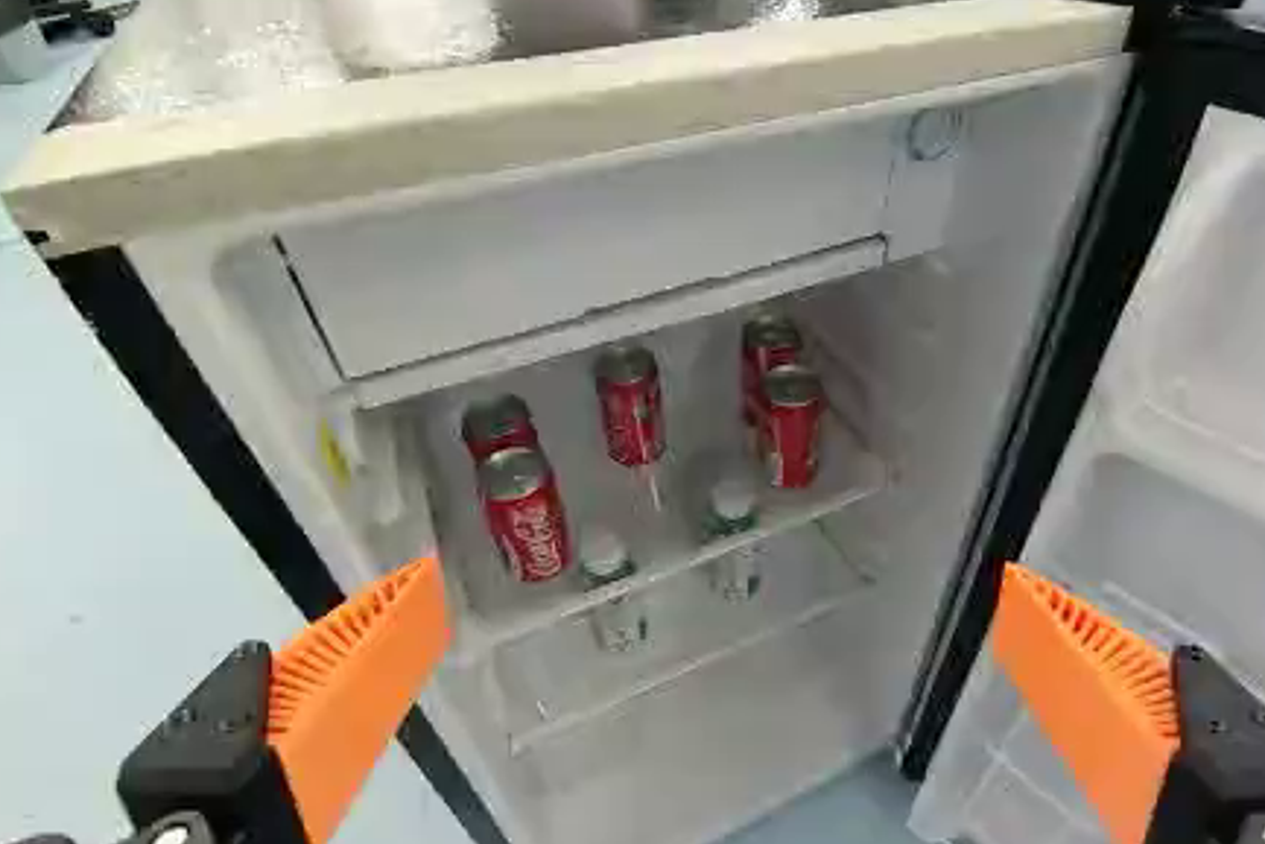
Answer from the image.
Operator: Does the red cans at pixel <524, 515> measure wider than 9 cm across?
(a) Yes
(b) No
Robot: b
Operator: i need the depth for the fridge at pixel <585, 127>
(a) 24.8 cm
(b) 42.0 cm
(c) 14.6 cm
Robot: a
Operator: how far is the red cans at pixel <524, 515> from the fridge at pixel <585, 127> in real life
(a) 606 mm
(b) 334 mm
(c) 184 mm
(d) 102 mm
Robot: b
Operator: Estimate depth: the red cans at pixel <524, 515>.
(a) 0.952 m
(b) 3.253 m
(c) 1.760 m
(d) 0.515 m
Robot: d
